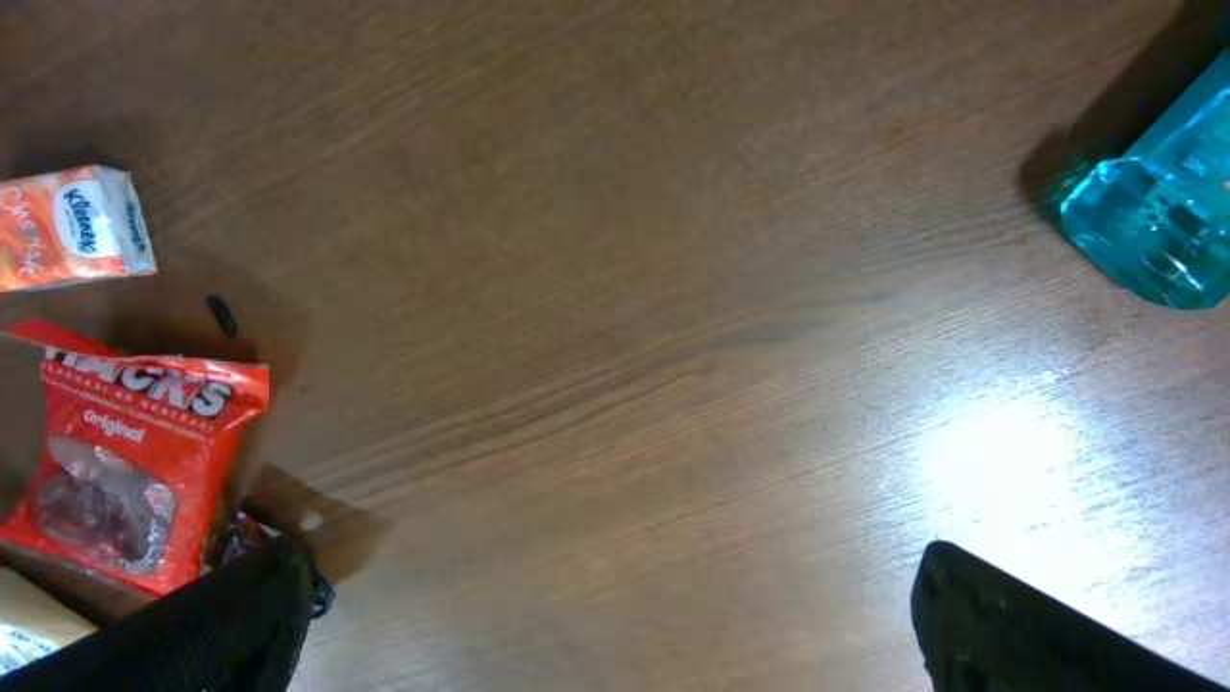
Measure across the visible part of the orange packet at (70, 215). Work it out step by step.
True size: about 5.2 cm
Edge pixels: (65, 172), (78, 281)
Apparent size = sqrt((78 - 65)^2 + (281 - 172)^2) = 110 px
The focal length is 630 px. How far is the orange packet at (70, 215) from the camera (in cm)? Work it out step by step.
Distance from the camera = focal length * true size / apparent size = 630 * 5.2 / 110 = 29.8 cm
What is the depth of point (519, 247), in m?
0.32
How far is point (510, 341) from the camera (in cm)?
32.7
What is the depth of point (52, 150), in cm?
32.0
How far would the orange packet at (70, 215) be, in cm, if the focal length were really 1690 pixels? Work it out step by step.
Distance from the camera = focal length * true size / apparent size = 1690 * 5.2 / 110 = 79.9 cm
